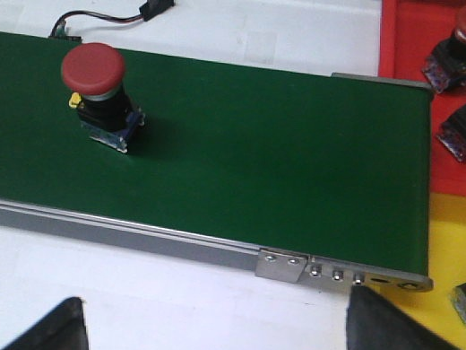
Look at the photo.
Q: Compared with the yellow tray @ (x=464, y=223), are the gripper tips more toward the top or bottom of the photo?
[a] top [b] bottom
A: b
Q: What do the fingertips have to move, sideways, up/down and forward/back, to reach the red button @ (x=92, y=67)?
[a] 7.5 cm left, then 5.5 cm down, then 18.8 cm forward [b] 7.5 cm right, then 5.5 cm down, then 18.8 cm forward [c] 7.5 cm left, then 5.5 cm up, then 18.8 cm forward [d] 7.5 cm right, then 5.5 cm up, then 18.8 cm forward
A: c
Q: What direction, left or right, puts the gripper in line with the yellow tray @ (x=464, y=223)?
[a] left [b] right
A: b
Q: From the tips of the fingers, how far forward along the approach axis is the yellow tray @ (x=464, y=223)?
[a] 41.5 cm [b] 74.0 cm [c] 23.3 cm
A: c
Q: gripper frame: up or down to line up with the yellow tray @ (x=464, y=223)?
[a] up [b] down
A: b
